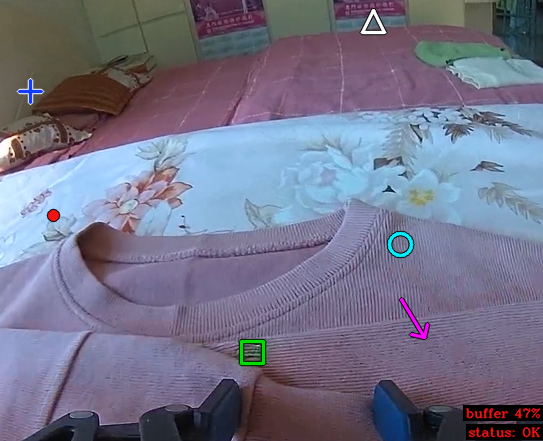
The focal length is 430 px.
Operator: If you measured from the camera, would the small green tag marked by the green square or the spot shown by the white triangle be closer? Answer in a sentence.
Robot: Depth-wise, of the small green tag marked by the green square and the spot shown by the white triangle, the nearer is the small green tag marked by the green square.
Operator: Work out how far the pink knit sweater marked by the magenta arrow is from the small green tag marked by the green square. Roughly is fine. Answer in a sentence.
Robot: The straight-line distance between the pink knit sweater marked by the magenta arrow and the small green tag marked by the green square is 7 centimetres.
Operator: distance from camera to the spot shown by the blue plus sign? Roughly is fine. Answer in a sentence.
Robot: As far as I can tell, the spot shown by the blue plus sign is 164 centimetres from the camera.
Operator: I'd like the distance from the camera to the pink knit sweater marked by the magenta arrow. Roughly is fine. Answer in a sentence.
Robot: In this image, the depth of the pink knit sweater marked by the magenta arrow is roughly 17 centimetres.
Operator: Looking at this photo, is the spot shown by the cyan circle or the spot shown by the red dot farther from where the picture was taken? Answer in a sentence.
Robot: When the spot shown by the cyan circle and the spot shown by the red dot are compared by camera distance, the farther is the spot shown by the red dot.
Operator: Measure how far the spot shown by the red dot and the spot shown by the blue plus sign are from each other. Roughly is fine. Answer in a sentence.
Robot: Measured in 3D, the distance from the spot shown by the red dot to the spot shown by the blue plus sign is 168 centimetres.
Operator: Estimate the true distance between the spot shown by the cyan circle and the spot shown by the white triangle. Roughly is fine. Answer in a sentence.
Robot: Taking depth into account, the spot shown by the cyan circle and the spot shown by the white triangle are 229 centimetres apart.
